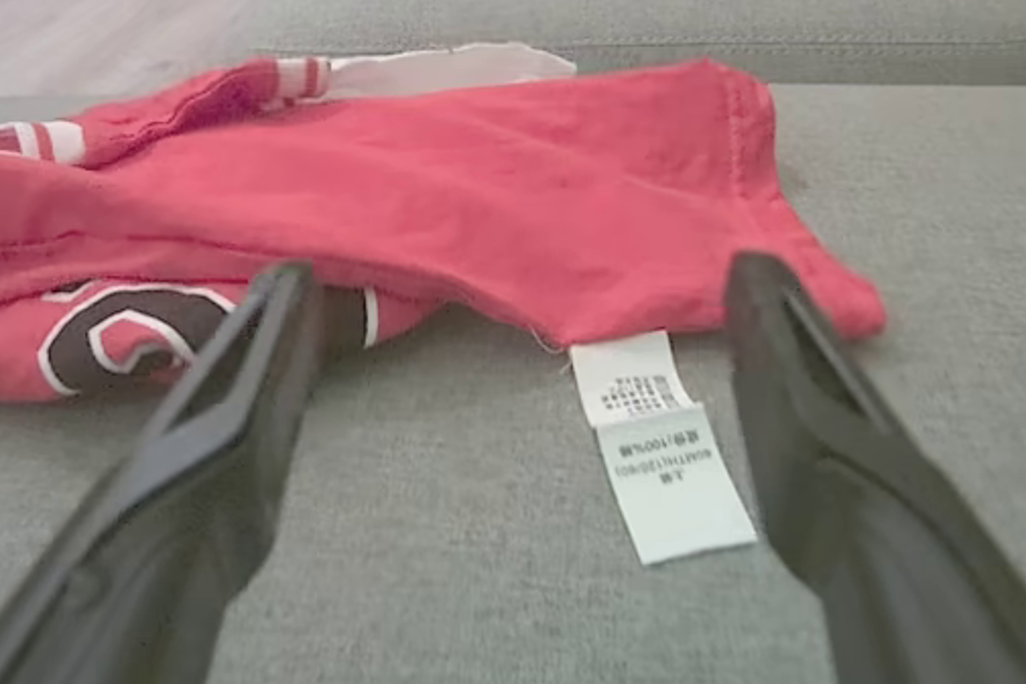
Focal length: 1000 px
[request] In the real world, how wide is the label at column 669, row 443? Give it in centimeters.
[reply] 2.7 cm
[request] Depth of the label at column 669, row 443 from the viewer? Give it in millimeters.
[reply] 224 mm
